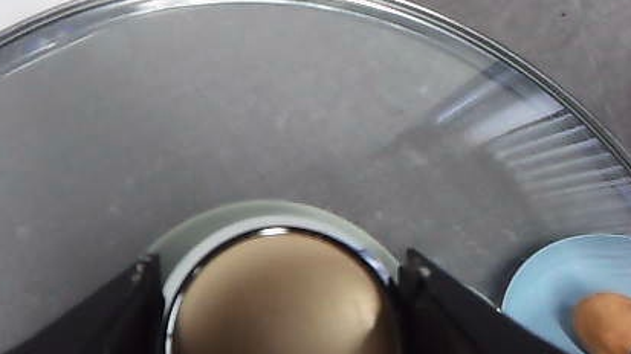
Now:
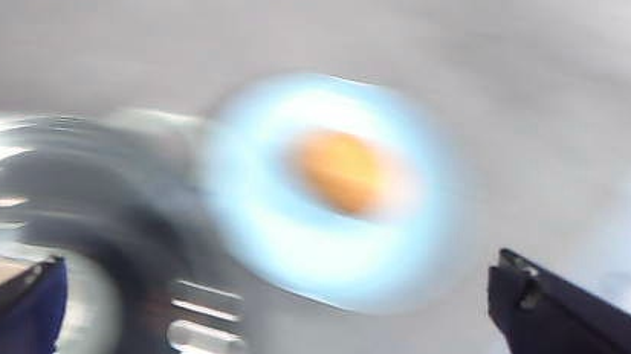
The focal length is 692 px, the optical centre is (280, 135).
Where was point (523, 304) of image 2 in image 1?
on the gripper
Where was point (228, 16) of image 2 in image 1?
[503, 172]
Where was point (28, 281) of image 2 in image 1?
on the gripper
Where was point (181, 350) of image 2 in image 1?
out of view
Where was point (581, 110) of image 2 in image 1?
out of view
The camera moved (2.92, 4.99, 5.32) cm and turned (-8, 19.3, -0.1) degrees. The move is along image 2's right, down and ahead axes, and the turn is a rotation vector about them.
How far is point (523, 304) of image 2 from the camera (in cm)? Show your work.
Match in image 1: it moves with the camera, so can't triangulate
Depth by eye ≈ 11.7 cm
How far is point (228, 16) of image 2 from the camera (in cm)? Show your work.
Match in image 1: (503, 172)
Lens distortion: small
Without the rotation = (503, 172) rotated by (8, -19.3, 0.1) degrees = (263, 75)
Shift in y = 75 − 16 = 59 px
Pixels from centre = 75 − 135 = -60 px
Depth = (focal length × move down − pixels from centre × move ahead) ÷ shift = (692 × 4.99 − (-60) × 5.32) ÷ 59 = (3453.08 − (-319.2)) ÷ 59 = 3772.28 ÷ 59 = 63.9 cm
